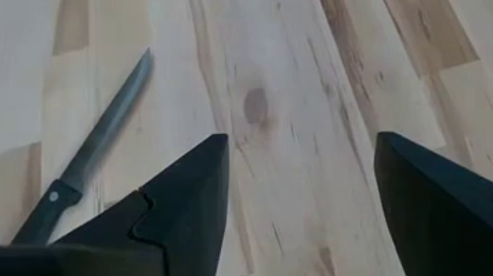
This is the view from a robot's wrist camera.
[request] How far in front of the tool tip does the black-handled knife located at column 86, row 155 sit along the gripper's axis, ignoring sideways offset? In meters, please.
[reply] 0.166 meters
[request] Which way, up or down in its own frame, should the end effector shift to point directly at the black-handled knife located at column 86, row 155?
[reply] down
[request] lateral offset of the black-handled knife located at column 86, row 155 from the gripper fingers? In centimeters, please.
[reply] left: 13.4 centimeters
